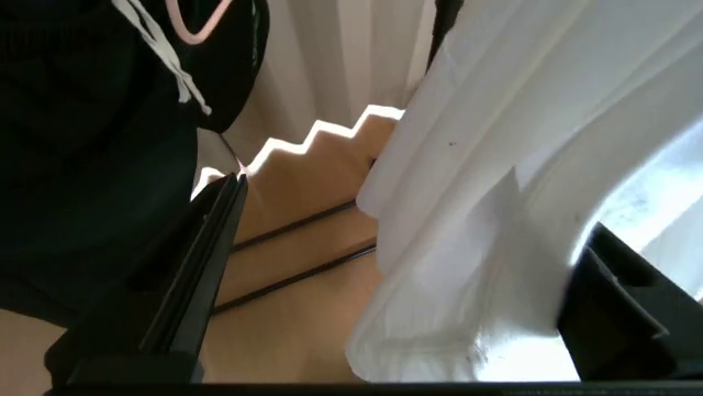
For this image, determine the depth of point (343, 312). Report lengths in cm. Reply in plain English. The distance between the lens and point (343, 312) is 109.2 centimetres.
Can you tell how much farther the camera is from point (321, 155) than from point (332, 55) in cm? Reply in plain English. Relative to the camera, point (321, 155) is deeper than point (332, 55) by 30.3 centimetres.
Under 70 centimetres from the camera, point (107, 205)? Yes
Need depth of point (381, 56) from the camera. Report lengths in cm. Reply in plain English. The camera sees point (381, 56) at a depth of 111.3 centimetres.
